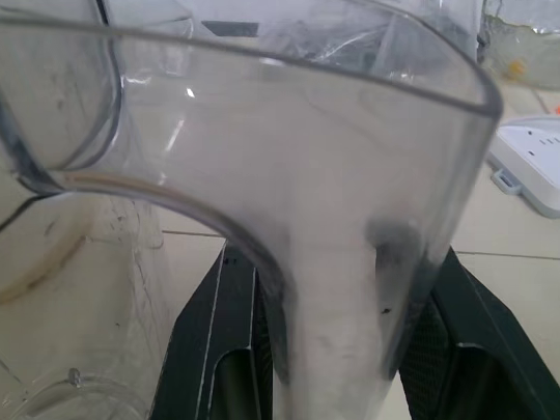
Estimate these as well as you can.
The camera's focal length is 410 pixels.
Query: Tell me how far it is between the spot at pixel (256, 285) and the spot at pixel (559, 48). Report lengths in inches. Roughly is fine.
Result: 21 inches.
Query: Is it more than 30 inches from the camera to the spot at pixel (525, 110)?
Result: Nope.
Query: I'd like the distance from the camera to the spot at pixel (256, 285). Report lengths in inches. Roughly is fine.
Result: 3 inches.
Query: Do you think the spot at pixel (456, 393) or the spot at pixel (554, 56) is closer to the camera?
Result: The spot at pixel (456, 393).
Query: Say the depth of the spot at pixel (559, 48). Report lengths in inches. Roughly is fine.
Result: 18 inches.
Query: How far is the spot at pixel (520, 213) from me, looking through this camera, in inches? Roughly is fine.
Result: 12 inches.
